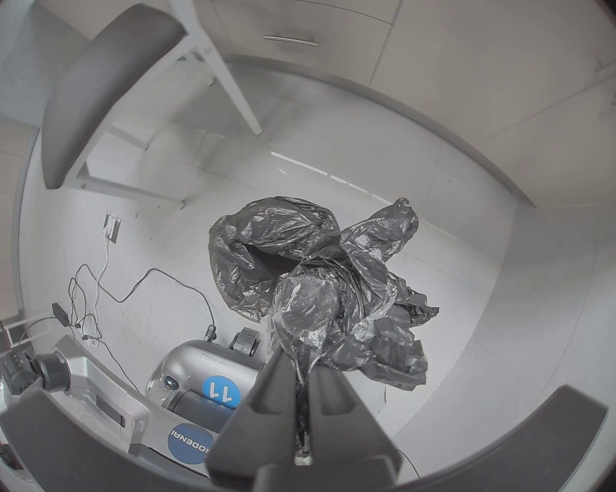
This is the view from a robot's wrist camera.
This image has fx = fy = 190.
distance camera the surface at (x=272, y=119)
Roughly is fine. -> about 0.56 m
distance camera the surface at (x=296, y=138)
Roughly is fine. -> about 0.57 m
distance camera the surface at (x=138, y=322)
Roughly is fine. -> about 0.63 m
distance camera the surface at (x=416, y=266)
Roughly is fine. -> about 0.60 m
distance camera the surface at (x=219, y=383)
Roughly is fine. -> about 0.37 m
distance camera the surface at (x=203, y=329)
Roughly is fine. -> about 0.62 m
